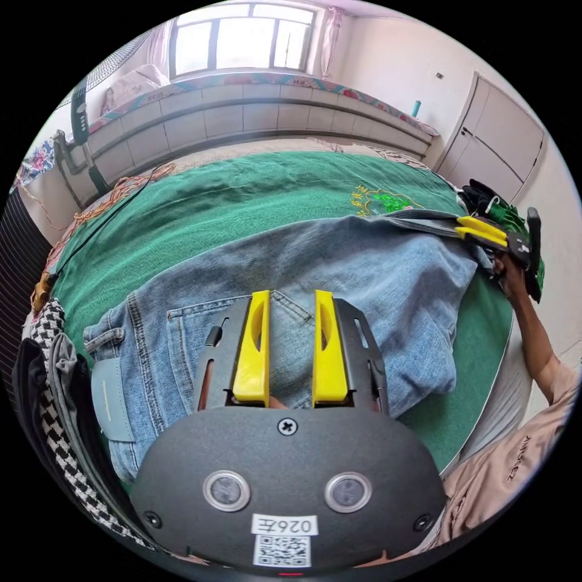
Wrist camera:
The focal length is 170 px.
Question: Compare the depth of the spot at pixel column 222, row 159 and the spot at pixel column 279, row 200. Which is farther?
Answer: The spot at pixel column 222, row 159.

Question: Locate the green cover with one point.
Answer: column 242, row 188

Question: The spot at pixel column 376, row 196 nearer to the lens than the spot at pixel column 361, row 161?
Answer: Yes.

